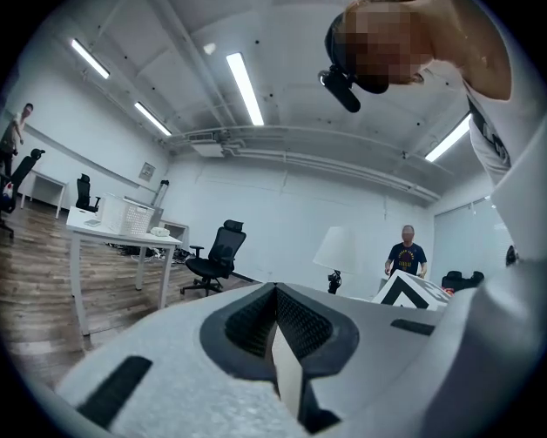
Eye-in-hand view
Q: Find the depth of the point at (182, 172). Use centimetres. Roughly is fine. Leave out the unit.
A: 375
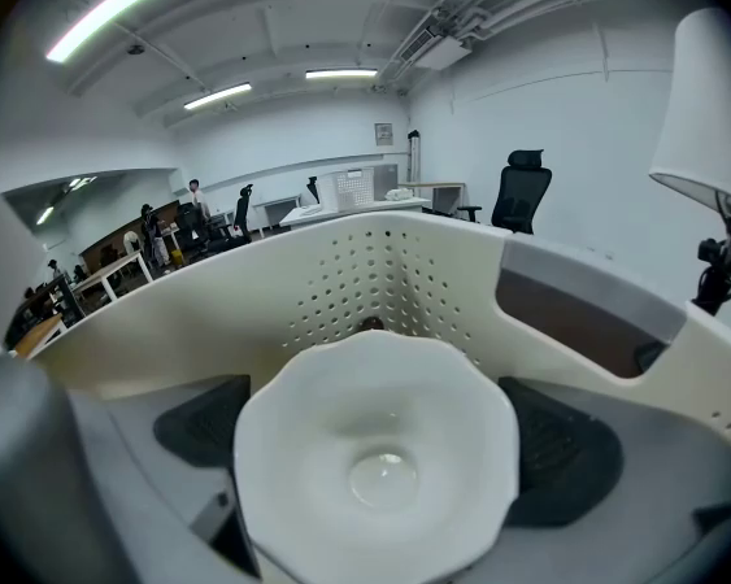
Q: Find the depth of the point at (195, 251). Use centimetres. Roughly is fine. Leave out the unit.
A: 346
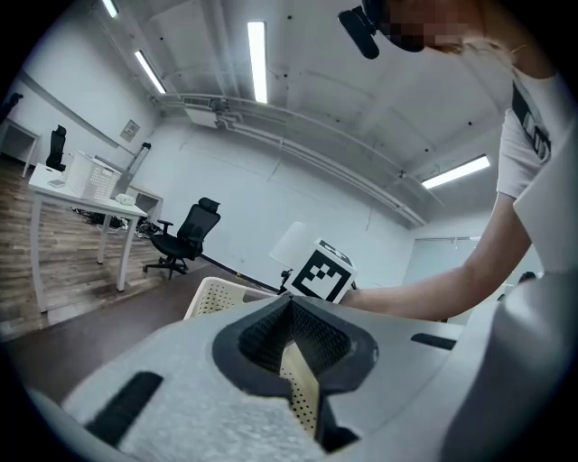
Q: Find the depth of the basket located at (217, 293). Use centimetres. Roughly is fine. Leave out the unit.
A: 25
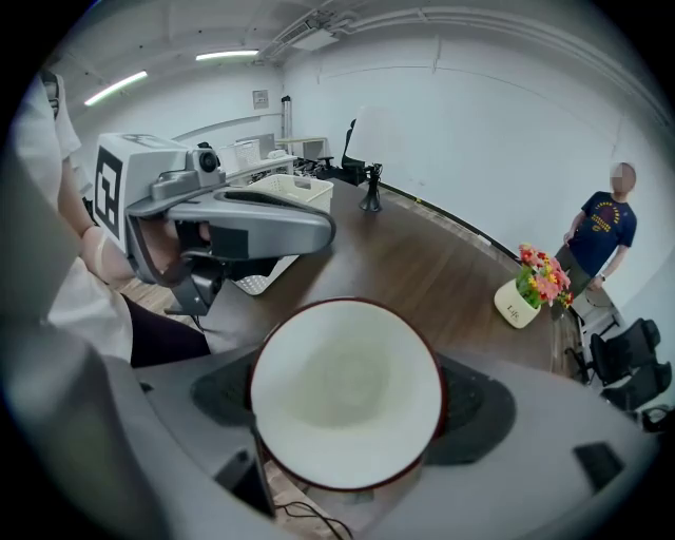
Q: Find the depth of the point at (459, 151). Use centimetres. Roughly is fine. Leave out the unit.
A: 159
